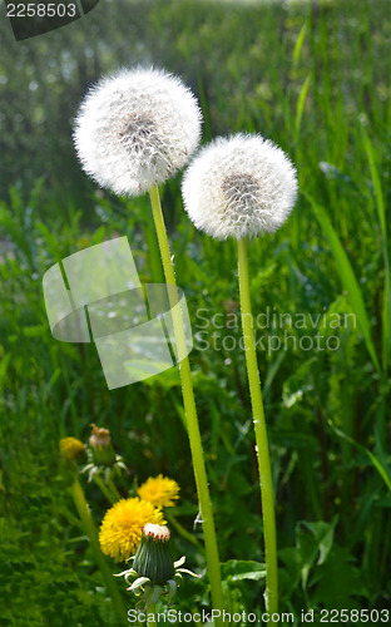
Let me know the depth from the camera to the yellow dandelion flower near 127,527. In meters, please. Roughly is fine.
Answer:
0.41
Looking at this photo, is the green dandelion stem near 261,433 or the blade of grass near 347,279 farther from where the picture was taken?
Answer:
blade of grass
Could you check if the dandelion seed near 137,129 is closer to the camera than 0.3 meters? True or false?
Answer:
false
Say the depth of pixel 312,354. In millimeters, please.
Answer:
565
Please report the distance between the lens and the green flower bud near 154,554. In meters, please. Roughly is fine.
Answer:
0.37
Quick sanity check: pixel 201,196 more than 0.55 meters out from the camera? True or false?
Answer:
false
